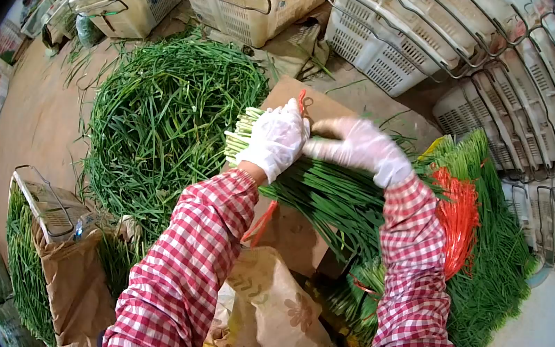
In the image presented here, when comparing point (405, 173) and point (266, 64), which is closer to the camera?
point (405, 173)

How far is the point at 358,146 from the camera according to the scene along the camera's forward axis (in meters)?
0.255

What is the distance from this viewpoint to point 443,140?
27.98 inches

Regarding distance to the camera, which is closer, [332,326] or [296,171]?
[296,171]

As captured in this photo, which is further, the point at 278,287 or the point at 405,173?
the point at 278,287

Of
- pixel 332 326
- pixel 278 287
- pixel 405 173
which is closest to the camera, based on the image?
pixel 405 173

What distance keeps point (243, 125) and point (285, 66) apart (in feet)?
1.630

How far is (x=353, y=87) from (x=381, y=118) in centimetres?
16.5

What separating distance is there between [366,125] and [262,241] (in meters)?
0.281

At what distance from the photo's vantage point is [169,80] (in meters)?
0.532

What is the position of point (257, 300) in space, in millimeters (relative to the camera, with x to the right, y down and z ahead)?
(-28, 168, 247)

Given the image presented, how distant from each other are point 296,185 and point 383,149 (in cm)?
16.9

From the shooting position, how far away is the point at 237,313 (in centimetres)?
26.5

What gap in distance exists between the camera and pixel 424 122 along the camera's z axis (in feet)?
2.569

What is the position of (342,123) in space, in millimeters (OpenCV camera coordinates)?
(90, -70, 281)

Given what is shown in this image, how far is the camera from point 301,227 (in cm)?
41.2

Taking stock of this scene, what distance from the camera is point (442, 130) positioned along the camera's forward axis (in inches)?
31.54

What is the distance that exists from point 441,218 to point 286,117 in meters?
0.486

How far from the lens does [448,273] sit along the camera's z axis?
0.390 meters

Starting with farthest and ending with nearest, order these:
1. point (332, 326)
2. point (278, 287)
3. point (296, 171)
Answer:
point (332, 326), point (296, 171), point (278, 287)

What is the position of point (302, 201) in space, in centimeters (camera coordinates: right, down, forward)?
(4.5, 5.0, 38.4)

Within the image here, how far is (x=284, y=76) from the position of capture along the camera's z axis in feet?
1.519

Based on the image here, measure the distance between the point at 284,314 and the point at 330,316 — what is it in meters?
0.566
